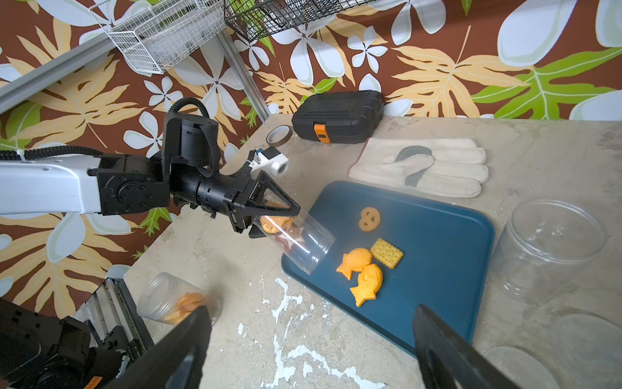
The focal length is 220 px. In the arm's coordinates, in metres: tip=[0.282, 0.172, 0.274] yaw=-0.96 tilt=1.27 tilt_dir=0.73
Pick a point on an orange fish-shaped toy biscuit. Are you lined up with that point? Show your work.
Orange fish-shaped toy biscuit: pixel (359, 257)
Spot straight below the gripper: below the picture
Offset right in the picture ≈ -0.007 m
Offset up in the picture ≈ 0.155 m
Picture right, in the arm's axes = (cos(yaw), sin(yaw)) = (cos(-0.96), sin(-0.96)) = (0.574, -0.819)
Picture up, in the arm's axes = (-sin(yaw), cos(yaw)) = (0.819, 0.574)
Move = offset right * picture right + offset up * picture up = -0.007 * (0.574, -0.819) + 0.155 * (0.819, 0.574) = (0.123, 0.095) m
Target = tip + move = (0.282, 0.172) + (0.123, 0.095) = (0.405, 0.267) m
Length of the move = sqrt(0.123^2 + 0.095^2) = 0.155 m
Lined up (within 0.02 m)? 0.155 >= 0.02, so no
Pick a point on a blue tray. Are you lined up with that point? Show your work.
Blue tray: pixel (443, 235)
Spot straight below the gripper: below the picture
Offset right in the picture ≈ 0.127 m
Offset up in the picture ≈ 0.171 m
Picture right, in the arm's axes = (cos(yaw), sin(yaw)) = (cos(-0.96), sin(-0.96)) = (0.574, -0.819)
Picture up, in the arm's axes = (-sin(yaw), cos(yaw)) = (0.819, 0.574)
Move = offset right * picture right + offset up * picture up = 0.127 * (0.574, -0.819) + 0.171 * (0.819, 0.574) = (0.213, -0.006) m
Target = tip + move = (0.282, 0.172) + (0.213, -0.006) = (0.495, 0.166) m
Length of the move = sqrt(0.213^2 + (-0.006)^2) = 0.213 m
Lined up (within 0.02 m)? 0.213 >= 0.02, so no
